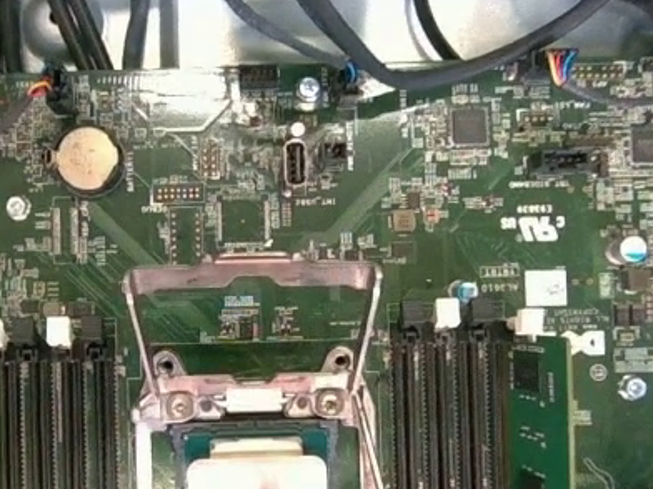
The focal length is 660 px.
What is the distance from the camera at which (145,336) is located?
203 millimetres

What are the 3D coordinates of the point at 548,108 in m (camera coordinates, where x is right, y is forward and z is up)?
(0.071, 0.227, 0.043)

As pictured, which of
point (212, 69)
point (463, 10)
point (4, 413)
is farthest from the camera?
point (463, 10)

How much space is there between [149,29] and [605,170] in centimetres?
15.9

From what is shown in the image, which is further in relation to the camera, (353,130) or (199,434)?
(353,130)

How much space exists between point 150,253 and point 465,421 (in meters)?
0.11

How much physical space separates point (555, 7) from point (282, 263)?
0.438 feet

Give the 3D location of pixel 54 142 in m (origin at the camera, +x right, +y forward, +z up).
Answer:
(-0.085, 0.200, 0.032)

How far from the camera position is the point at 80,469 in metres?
0.19

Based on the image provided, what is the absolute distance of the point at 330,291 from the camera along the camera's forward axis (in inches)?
8.37

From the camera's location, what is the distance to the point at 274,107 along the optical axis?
0.22 meters

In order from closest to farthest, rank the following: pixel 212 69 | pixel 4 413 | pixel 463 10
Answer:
pixel 4 413 → pixel 212 69 → pixel 463 10

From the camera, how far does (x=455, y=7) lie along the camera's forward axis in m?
0.24

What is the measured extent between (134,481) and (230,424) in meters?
0.04

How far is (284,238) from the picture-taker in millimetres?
212

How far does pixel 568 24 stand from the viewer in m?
0.22

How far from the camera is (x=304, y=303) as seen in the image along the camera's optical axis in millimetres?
211

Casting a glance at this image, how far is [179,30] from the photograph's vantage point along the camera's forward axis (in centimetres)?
23.0

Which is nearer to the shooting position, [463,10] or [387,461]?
[387,461]

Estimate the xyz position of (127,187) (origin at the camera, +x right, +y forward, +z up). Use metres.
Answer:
(-0.064, 0.208, 0.019)

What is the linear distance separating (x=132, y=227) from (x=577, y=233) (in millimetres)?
143

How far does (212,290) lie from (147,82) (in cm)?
7.1
